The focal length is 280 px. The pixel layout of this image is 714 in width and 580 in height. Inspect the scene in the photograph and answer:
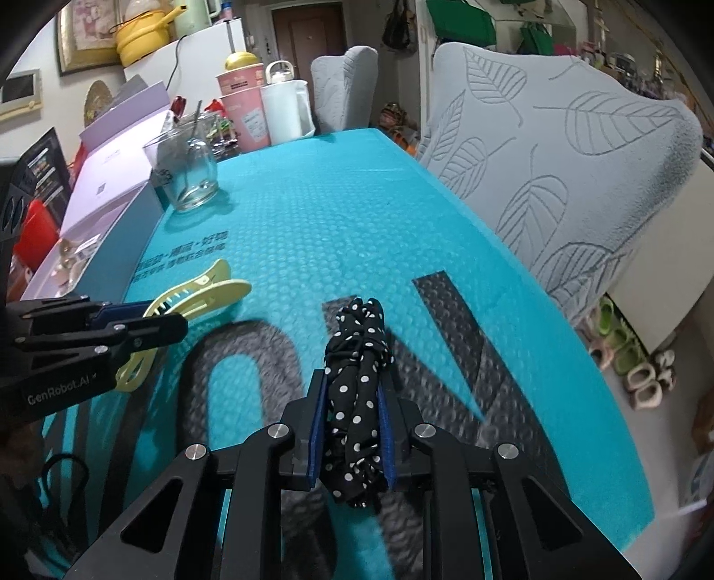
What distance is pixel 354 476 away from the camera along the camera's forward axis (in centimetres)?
8.4

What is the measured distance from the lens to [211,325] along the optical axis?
0.558 ft

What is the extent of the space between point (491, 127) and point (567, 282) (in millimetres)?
225

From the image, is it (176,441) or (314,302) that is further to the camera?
(314,302)

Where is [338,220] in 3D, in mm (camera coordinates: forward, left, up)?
(232, 11, 74)

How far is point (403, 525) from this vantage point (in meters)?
0.086

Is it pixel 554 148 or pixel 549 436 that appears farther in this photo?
pixel 554 148

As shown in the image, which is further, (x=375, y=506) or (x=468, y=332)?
(x=468, y=332)

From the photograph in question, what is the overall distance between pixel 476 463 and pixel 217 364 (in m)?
0.146

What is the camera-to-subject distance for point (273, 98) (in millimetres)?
345

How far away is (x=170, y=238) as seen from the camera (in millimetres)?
260

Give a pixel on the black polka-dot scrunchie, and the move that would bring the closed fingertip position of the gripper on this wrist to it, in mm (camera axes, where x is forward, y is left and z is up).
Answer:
[358,402], offset (-27, -2, -1)

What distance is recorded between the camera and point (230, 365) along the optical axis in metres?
0.149

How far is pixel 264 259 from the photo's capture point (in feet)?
0.681

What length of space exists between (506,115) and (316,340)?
0.342m

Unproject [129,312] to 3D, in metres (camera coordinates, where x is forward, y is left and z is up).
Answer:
(0.131, 0.139, -0.005)

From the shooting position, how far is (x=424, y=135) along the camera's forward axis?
0.402 m

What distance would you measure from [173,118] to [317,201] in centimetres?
44.8
